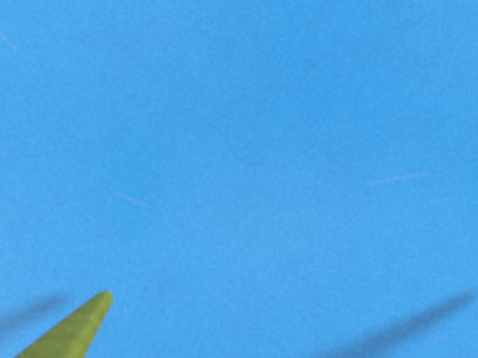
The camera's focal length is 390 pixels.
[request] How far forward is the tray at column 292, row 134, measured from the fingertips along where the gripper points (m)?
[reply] 0.011 m
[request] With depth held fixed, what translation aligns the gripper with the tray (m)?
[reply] Left by 0.012 m, then up by 0.034 m
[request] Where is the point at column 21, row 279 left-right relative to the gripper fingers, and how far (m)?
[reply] Left by 0.079 m
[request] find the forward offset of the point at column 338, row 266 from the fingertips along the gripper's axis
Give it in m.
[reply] 0.011 m
